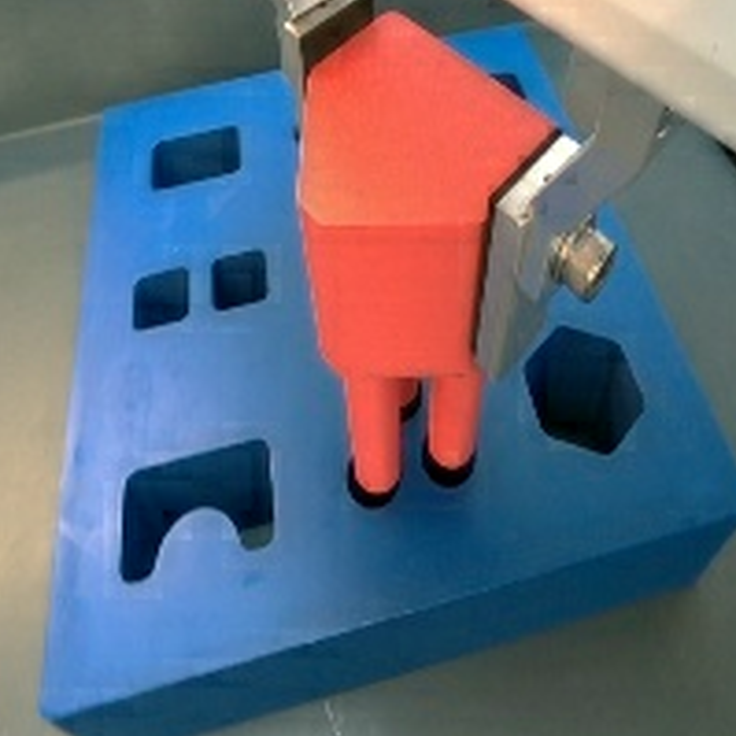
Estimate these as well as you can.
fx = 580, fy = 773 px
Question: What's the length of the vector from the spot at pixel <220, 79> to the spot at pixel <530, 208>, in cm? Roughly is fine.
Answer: About 34 cm apart.

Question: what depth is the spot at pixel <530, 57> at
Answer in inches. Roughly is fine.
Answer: Depth: 12 in.

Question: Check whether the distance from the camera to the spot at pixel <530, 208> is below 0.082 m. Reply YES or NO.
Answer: NO

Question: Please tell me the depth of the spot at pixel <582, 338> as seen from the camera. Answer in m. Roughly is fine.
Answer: It's about 0.22 m away.

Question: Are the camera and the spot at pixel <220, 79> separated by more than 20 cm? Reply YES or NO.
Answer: YES

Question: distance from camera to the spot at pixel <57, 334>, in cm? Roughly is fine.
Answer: The camera is 30 cm from the spot at pixel <57, 334>.

